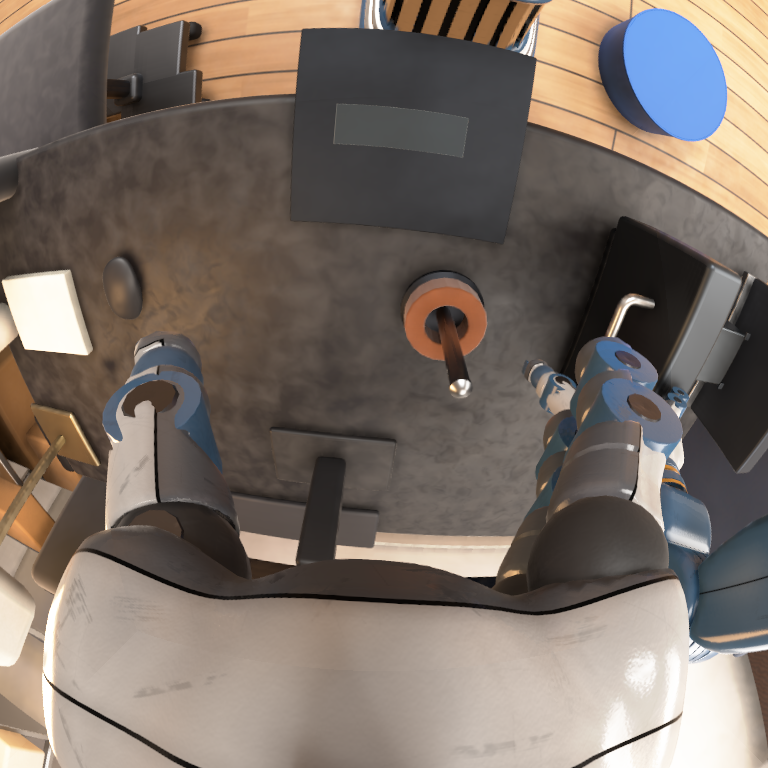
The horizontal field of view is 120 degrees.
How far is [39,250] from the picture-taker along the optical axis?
0.400 meters

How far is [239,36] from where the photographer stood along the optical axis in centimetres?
69.3

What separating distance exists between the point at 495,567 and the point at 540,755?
7.924 ft

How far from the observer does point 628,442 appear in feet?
0.189

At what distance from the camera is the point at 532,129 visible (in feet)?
1.066

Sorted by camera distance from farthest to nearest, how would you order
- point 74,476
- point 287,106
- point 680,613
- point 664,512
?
point 74,476
point 287,106
point 664,512
point 680,613

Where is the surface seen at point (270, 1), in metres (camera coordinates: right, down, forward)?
(-0.342, -1.152, 0.624)

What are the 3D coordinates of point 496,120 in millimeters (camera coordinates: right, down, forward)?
(124, -290, 317)

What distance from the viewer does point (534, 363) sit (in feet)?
1.035

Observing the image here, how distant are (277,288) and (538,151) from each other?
372 mm

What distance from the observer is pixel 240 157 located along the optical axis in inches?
13.94

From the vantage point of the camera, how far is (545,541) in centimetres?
5.0

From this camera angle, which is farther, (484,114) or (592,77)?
(592,77)

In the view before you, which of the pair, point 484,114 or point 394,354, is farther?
point 394,354

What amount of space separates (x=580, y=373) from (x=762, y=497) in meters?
1.336

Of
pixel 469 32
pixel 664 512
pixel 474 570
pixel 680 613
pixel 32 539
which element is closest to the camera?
pixel 680 613

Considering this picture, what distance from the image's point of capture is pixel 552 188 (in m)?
0.365

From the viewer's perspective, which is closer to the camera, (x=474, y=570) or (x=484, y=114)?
(x=484, y=114)

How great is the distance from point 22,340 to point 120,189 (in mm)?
436

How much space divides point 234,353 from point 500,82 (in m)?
0.510

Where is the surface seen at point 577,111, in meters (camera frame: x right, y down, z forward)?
(0.608, -0.856, 0.809)

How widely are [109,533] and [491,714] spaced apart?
0.167ft

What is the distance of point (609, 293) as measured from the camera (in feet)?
1.248
